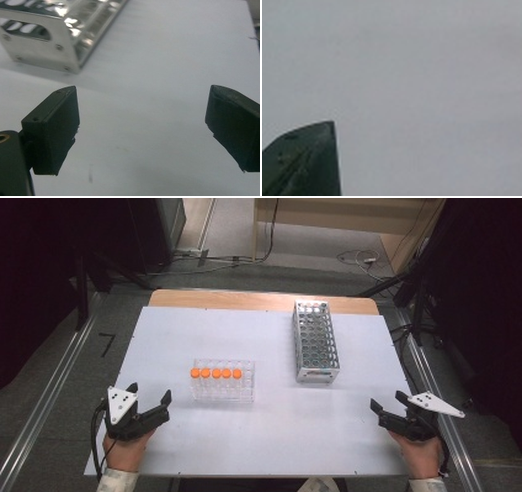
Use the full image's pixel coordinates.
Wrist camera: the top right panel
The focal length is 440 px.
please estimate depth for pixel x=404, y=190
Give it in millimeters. 211 millimeters.
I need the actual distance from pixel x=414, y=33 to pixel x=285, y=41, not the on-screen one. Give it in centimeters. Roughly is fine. 9 centimeters.
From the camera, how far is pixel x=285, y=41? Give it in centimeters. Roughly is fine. 33 centimeters.
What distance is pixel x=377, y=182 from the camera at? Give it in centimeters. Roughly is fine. 22 centimeters.
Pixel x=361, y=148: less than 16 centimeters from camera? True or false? False.
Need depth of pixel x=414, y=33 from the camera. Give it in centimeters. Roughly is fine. 33 centimeters.
